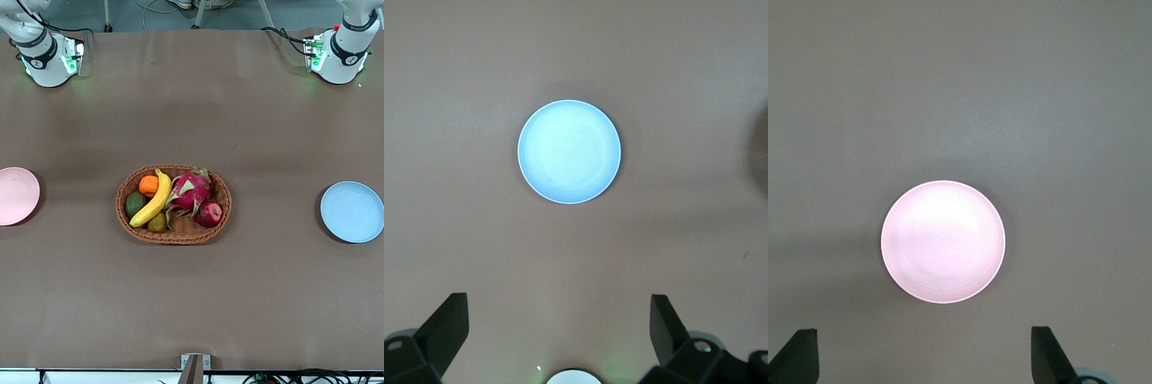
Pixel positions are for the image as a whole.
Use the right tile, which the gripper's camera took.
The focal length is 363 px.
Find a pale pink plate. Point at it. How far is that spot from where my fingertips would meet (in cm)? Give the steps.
Where the fingertips would meet: at (924, 333), depth ≈ 16.4 cm
Pale pink plate: at (943, 240), depth ≈ 59.2 cm
Ahead = object depth - fingertip depth = 59.2 - 16.4 = 42.8 cm
Right of the fingertips ≈ 0.3 cm
Down from the fingertips ≈ 0.3 cm
Straight-line distance = sqrt(ahead^2 + right^2 + down^2) = sqrt(42.8^2 + 0.3^2 + 0.3^2) = 42.8 cm
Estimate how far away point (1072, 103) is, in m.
0.586
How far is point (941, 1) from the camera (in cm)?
57.4
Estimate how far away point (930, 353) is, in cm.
60.9
